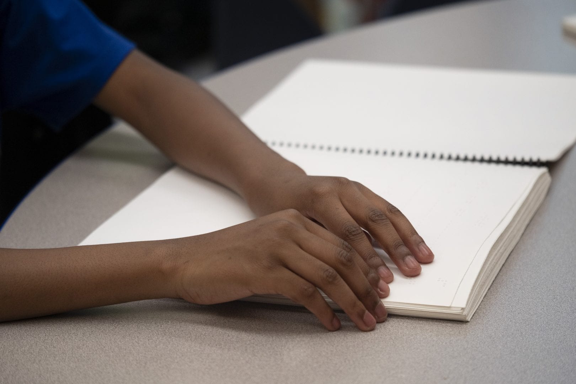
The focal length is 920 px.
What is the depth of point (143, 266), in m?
0.59
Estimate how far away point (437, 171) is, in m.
0.72
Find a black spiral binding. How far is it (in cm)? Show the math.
Position in the image: (414, 154)
Opposite edges: (266, 143), (548, 163)
Size in pixels = sqrt((548 - 266)^2 + (163 - 143)^2) = 283 px
Actual size ≈ 23.0 cm
Distance from the camera = focal length * actual size / size in pixels = 920 * 23.0 / 283 = 74.8 cm
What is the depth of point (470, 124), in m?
0.80
